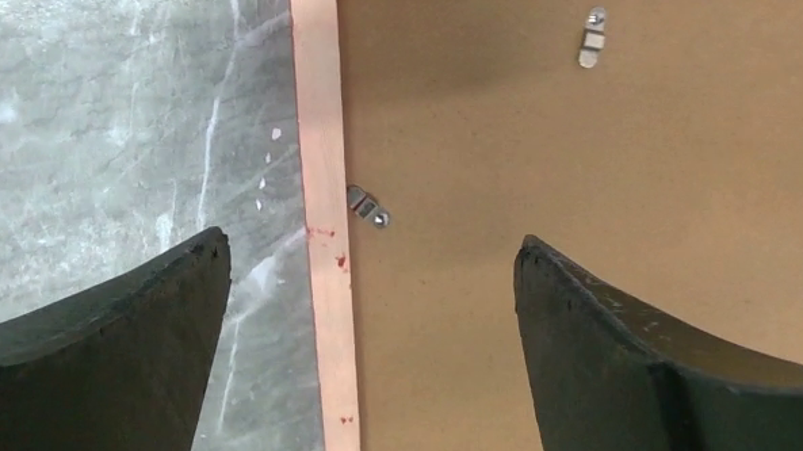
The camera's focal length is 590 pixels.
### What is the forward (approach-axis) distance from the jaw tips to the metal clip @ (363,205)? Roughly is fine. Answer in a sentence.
The gripper's remaining advance to be level with the metal clip @ (363,205) is 0.05 metres.

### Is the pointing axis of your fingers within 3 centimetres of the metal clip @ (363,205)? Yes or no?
No

